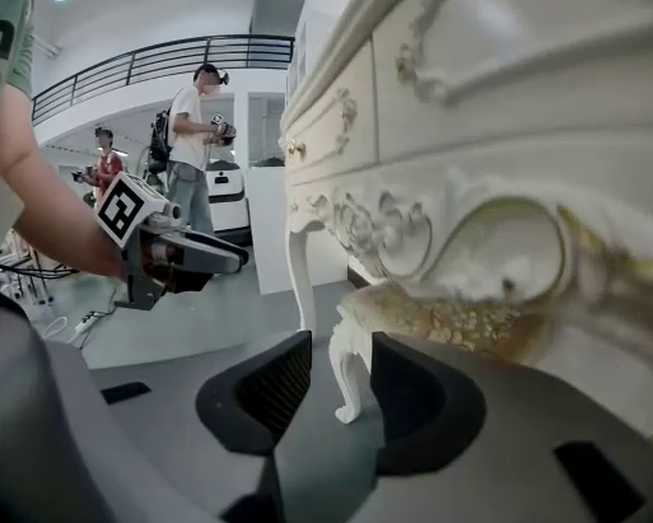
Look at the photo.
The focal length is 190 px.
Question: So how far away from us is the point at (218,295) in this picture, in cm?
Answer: 124.5 centimeters

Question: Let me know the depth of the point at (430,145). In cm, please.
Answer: 7.8 centimeters

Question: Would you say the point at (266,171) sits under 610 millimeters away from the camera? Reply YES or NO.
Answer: NO

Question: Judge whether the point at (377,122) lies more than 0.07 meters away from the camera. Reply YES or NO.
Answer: YES

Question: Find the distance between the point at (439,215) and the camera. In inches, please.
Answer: 3.2 inches

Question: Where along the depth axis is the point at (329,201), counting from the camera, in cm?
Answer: 21.6 centimeters

